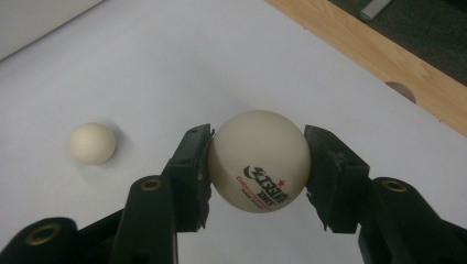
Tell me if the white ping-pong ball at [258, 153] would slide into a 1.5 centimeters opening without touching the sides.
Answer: No.
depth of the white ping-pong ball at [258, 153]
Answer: 8.4 centimeters.
